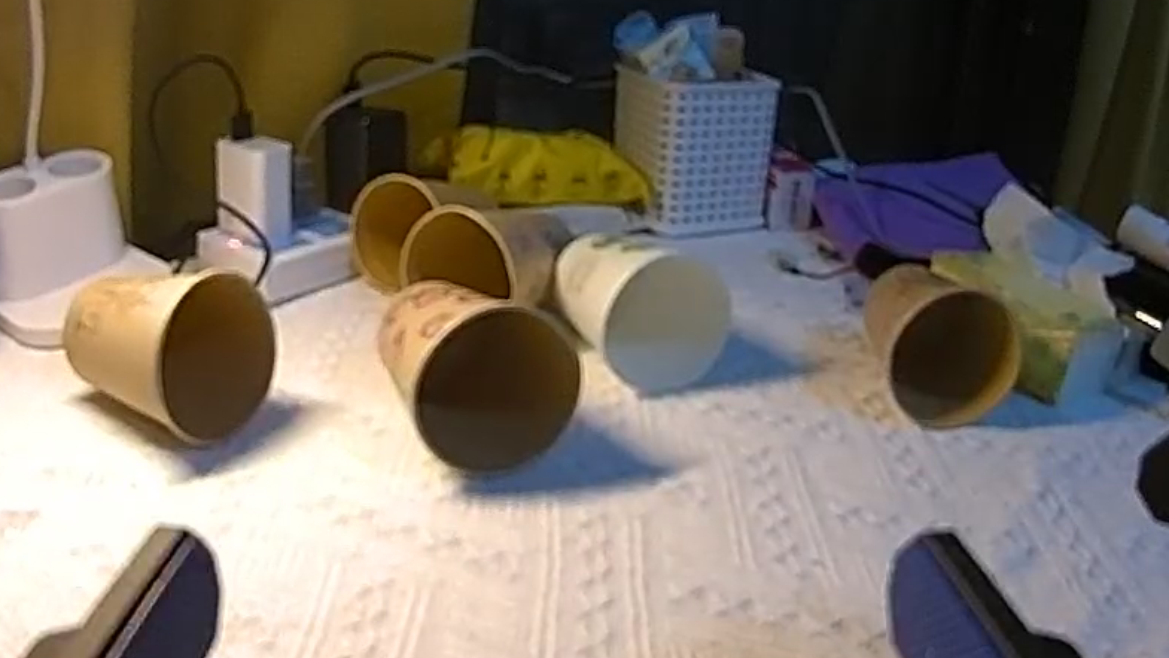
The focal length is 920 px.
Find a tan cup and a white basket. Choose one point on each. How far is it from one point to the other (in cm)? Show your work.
Tan cup: at (481, 372), depth ≈ 37.2 cm
White basket: at (697, 137), depth ≈ 63.6 cm
Gap across the image ≈ 19.8 cm
Depth gap = 63.6 − 37.2 = 26.4 cm
Distance = √(gap across the image² + depth gap²) = √(19.8² + 26.4²) = 33.0 cm
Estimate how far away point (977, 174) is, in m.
0.699
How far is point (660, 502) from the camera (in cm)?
35.5
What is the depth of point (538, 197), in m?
0.615
